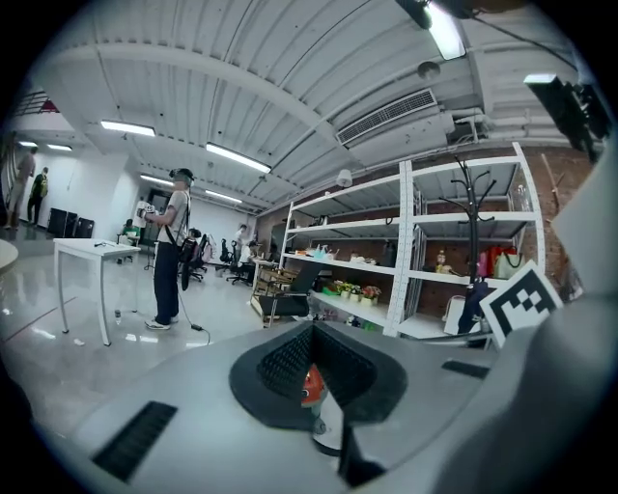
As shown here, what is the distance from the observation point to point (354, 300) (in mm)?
1608

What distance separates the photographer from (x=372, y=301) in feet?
4.862

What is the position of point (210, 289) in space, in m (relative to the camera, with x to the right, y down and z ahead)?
(-2.192, 0.914, 2.758)

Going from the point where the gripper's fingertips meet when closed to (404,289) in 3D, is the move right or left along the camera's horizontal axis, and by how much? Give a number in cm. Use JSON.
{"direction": "right", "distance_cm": 70.9}

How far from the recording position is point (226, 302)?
7.603 feet

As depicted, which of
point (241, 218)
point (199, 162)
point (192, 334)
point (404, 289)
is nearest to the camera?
point (404, 289)

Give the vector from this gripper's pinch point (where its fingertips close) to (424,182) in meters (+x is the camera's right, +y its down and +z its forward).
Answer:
(1.073, -0.682, 1.017)

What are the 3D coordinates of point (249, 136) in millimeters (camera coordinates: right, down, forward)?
(-1113, -2014, 2133)

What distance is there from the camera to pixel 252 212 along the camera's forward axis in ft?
17.906

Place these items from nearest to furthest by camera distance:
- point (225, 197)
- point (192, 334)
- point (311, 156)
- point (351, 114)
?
point (192, 334)
point (351, 114)
point (311, 156)
point (225, 197)

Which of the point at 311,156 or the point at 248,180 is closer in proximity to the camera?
the point at 311,156

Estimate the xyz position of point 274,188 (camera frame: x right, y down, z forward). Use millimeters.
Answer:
(-1124, -1825, 4207)

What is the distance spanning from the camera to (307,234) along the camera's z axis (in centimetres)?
260.6

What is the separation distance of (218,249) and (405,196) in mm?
5868

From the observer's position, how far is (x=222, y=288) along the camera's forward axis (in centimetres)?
303.8

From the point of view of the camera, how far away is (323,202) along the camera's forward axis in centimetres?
211.2

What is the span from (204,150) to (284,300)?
3.469 m

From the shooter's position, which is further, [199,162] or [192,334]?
[199,162]

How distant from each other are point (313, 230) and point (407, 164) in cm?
140.2

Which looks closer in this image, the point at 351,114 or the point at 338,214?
the point at 351,114

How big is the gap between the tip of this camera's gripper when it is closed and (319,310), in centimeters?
222.5

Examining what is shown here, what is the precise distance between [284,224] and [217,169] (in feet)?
8.149

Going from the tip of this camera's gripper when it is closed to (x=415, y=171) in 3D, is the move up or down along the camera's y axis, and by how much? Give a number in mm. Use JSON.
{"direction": "up", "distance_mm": 735}

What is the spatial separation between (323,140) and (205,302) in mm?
3373

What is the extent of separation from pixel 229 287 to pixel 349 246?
3004mm

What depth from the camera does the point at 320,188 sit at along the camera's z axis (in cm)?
316.7

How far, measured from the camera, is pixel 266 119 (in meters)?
1.751
